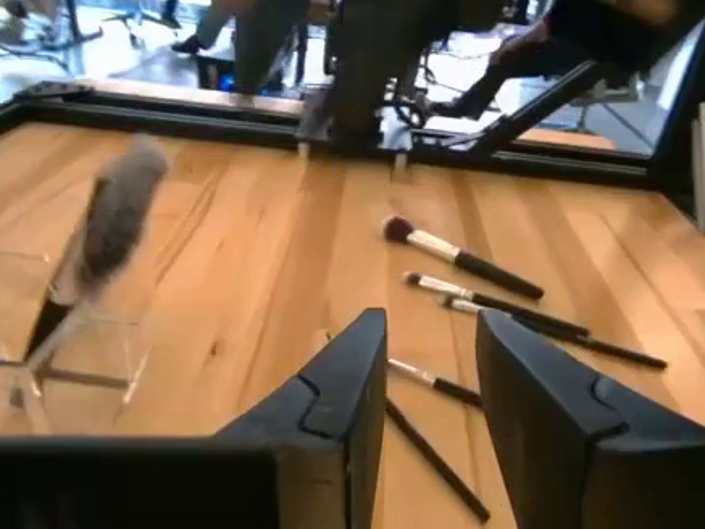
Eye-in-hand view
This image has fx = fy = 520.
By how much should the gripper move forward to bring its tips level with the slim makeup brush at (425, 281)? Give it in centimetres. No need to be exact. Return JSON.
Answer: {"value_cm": 26}
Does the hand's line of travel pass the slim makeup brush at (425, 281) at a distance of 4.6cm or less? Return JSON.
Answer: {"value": false}
